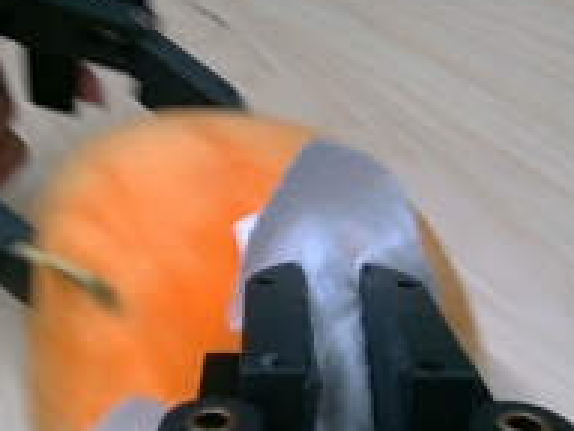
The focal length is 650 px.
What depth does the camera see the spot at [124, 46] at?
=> Roughly 7.9 inches from the viewpoint.
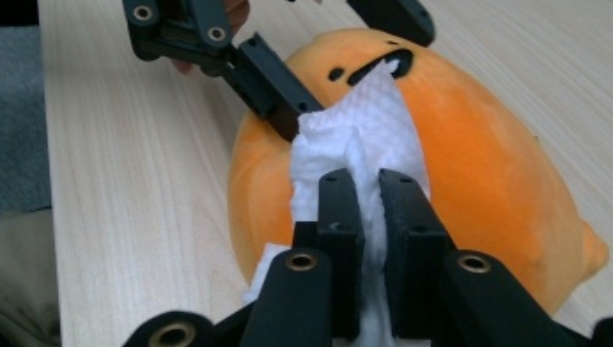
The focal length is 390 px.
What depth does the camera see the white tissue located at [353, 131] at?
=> Roughly 4.1 inches from the viewpoint.
